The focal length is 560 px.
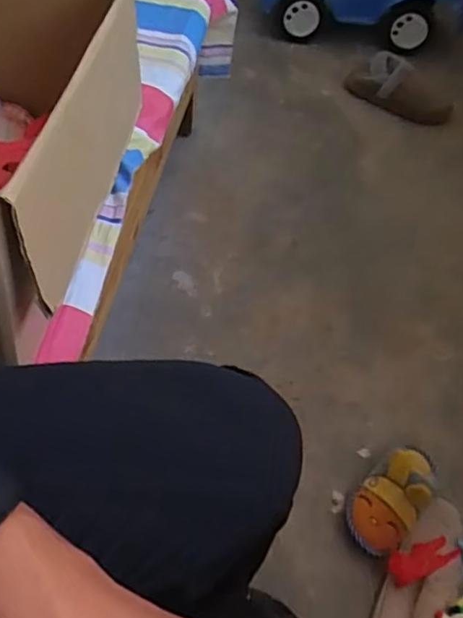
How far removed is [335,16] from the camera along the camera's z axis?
1486mm

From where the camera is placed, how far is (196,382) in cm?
35.4

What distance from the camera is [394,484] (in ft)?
2.577

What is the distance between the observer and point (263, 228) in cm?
111.1

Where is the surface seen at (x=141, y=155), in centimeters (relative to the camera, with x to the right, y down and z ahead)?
(-11.7, -20.1, 71.2)

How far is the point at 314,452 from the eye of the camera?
859 millimetres

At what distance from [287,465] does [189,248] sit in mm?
768

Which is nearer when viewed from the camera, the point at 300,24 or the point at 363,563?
the point at 363,563

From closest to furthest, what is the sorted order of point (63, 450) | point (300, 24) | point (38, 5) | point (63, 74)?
1. point (63, 450)
2. point (38, 5)
3. point (63, 74)
4. point (300, 24)

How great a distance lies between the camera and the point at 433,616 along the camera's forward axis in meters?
0.710

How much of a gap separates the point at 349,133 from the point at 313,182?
232 mm

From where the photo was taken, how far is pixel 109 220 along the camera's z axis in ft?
2.122

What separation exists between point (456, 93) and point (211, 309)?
0.946 meters

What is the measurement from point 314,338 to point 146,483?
704 mm

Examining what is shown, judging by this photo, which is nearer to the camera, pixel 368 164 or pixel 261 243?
pixel 261 243

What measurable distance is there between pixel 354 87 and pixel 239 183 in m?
0.467

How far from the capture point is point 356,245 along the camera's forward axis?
1.131 m

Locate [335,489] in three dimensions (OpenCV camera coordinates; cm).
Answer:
(14.9, 25.8, 82.4)

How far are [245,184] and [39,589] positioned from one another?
1023 mm

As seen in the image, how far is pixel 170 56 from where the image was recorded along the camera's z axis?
0.866 metres

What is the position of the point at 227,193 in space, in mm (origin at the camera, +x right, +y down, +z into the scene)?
(-9, -246, 1174)

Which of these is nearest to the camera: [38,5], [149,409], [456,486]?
[149,409]

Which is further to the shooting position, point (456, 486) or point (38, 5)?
point (456, 486)
